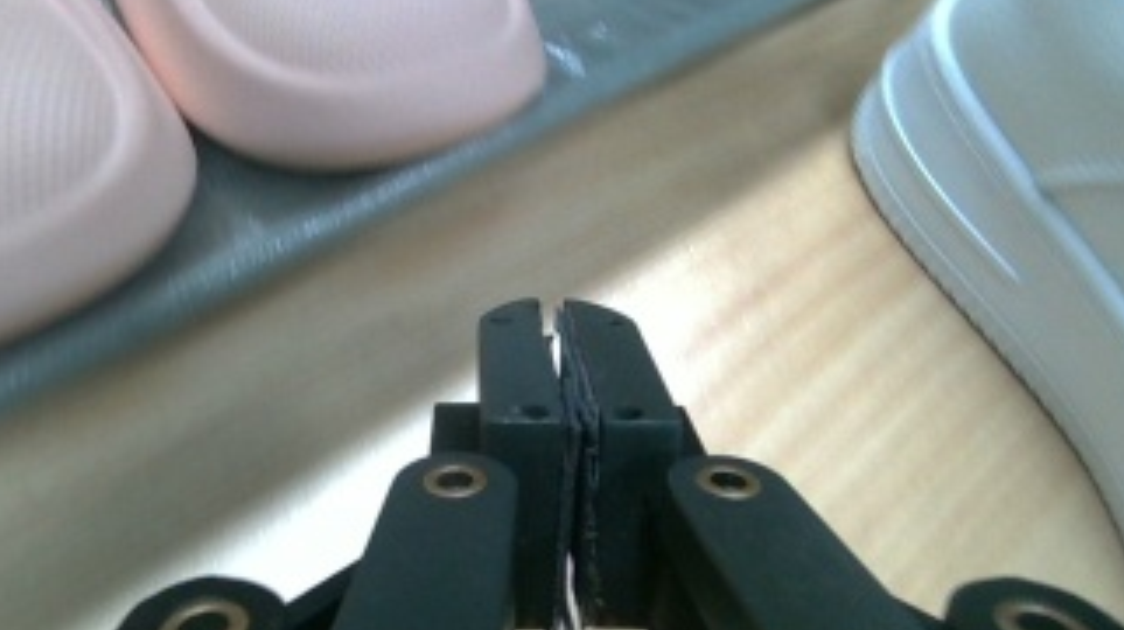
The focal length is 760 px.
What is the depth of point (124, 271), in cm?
14.2
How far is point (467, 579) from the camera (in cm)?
6.1
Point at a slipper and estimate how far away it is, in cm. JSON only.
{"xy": [337, 61], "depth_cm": 15.3}
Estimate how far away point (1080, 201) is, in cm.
15.5
